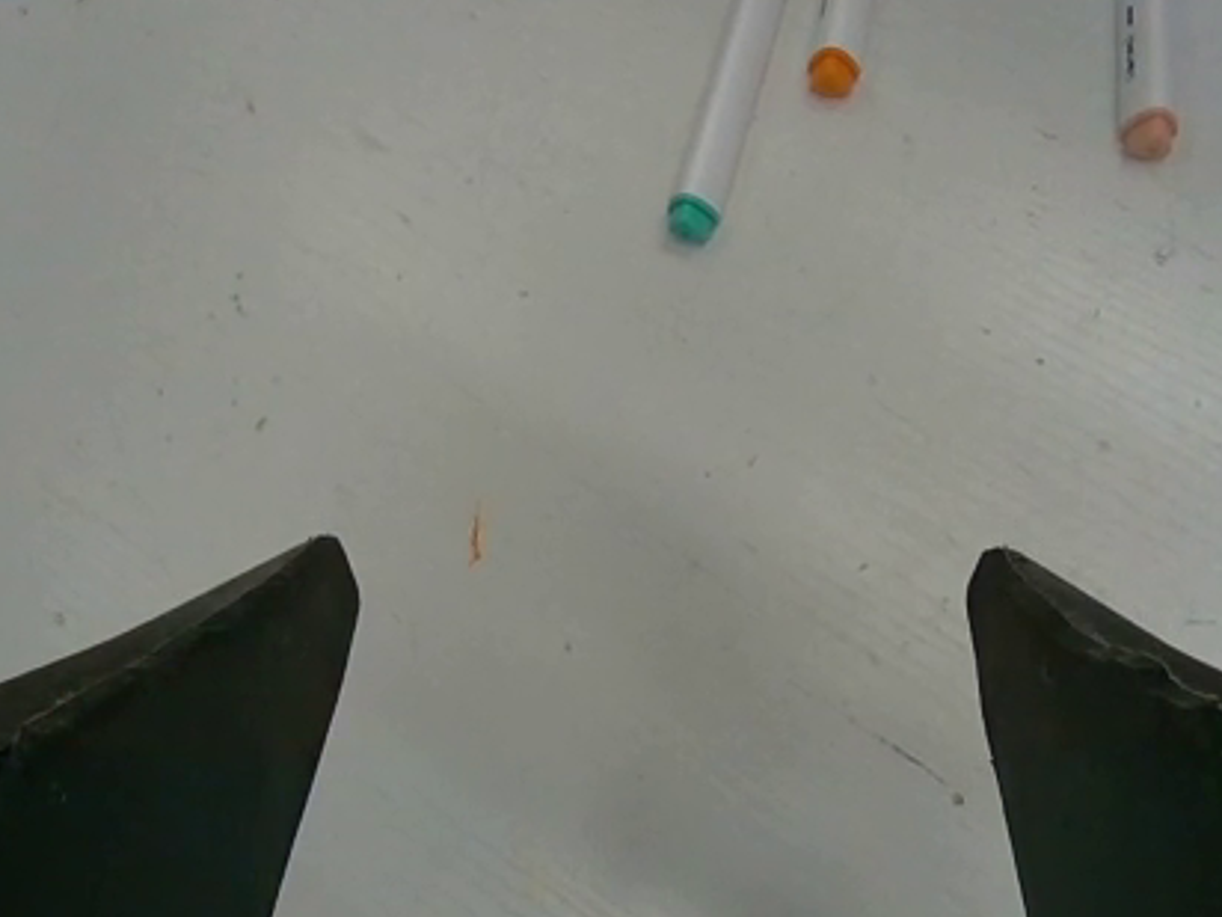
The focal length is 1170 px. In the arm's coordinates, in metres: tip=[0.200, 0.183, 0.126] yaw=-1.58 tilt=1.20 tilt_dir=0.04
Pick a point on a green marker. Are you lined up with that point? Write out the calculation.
Green marker: at (695, 209)
Spot straight below the gripper: (744, 680)
Gap right in the picture ≈ -0.010 m
Gap up in the picture ≈ 0.109 m
Picture right, in the arm's axes = (cos(yaw), sin(yaw)) = (cos(-1.58), sin(-1.58)) = (-0.009, -1.000)
Picture up, in the arm's axes = (-sin(yaw), cos(yaw)) = (1.000, -0.009)
Move = gap right × picture right + gap up × picture up = -0.010 × (-0.009, -1.000) + 0.109 × (1.000, -0.009) = (0.109, 0.009) m
Goal = tip + move = (0.200, 0.183) + (0.109, 0.009) = (0.309, 0.192) m
Length of the move = √(0.109² + 0.009²) = 0.109 m
Lined up (within 0.02 m)? 0.109 ≥ 0.02, so no
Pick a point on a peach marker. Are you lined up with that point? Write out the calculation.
Peach marker: at (1143, 81)
Spot straight below the gripper: (744, 680)
Gap right in the picture ≈ 0.096 m
Gap up in the picture ≈ 0.136 m
Picture right, in the arm's axes = (cos(yaw), sin(yaw)) = (cos(-1.58), sin(-1.58)) = (-0.009, -1.000)
Picture up, in the arm's axes = (-sin(yaw), cos(yaw)) = (1.000, -0.009)
Move = gap right × picture right + gap up × picture up = 0.096 × (-0.009, -1.000) + 0.136 × (1.000, -0.009) = (0.135, -0.097) m
Goal = tip + move = (0.200, 0.183) + (0.135, -0.097) = (0.335, 0.086) m
Length of the move = √(0.135² + (-0.097)²) = 0.166 m
Lined up (within 0.02 m)? 0.166 ≥ 0.02, so no
